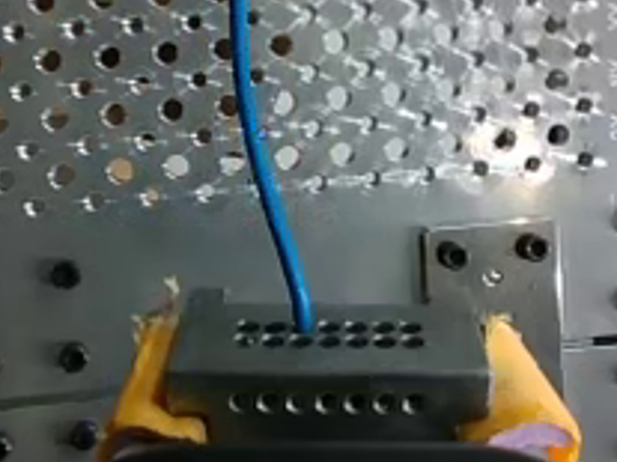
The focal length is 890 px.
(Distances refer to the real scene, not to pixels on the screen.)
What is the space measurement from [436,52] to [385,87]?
22mm

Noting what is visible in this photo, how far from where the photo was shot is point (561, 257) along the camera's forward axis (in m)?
0.337

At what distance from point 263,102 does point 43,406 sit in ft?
0.444

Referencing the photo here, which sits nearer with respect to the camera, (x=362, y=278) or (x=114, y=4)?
(x=114, y=4)

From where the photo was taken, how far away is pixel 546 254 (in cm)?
32.7

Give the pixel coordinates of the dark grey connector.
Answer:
[329,362]

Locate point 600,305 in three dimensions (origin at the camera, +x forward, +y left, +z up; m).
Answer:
(0.341, -0.111, -0.028)

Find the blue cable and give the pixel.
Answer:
(242, 73)

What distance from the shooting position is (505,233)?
32.9 centimetres

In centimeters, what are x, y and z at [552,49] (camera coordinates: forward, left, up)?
(32.6, -8.9, 6.6)

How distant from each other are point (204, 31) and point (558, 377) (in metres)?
0.183

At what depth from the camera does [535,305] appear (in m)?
0.333

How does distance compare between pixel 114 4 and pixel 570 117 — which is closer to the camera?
pixel 114 4

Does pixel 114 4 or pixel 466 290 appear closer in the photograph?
pixel 114 4

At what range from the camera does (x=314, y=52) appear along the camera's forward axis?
0.318 metres

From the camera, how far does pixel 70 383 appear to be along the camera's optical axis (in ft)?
1.068

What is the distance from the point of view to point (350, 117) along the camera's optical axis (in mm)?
322

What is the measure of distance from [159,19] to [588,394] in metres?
0.213

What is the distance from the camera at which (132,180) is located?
1.043ft
